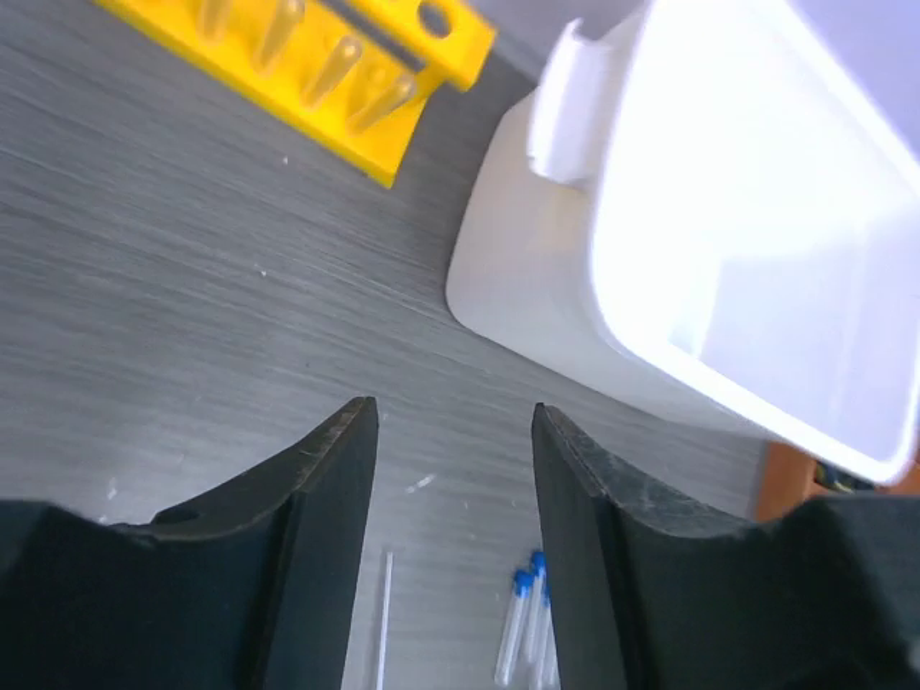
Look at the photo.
Q1. From which side should air be blown at the yellow rack seen at 302,49 to move it away from the photo's middle, right or left?
(A) right (B) left
A1. A

Q2. To extend this photo's scene beyond the gripper, continuing away from the blue-capped test tube seen at 522,588, should I add canvas on the left or right edge?
(A) left (B) right
A2. A

Q3. Trimming one side off the image so that the yellow rack seen at 302,49 stays in, which side goes, the left or right?
(A) right (B) left
A3. A

